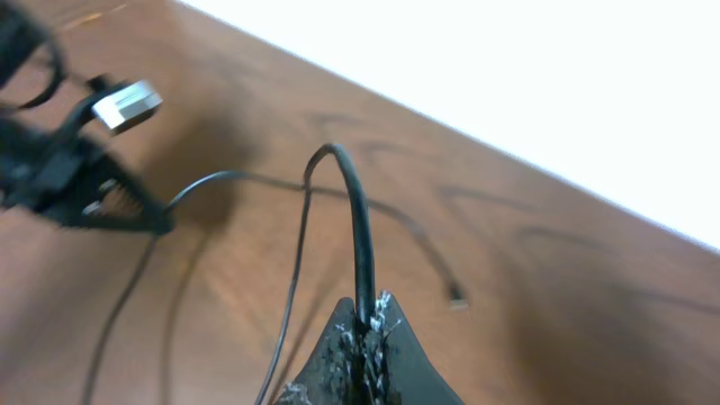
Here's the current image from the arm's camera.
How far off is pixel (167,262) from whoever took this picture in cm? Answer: 37.2
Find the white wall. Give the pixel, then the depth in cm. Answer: (540,79), 36.9 cm
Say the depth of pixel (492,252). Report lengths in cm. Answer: 37.1
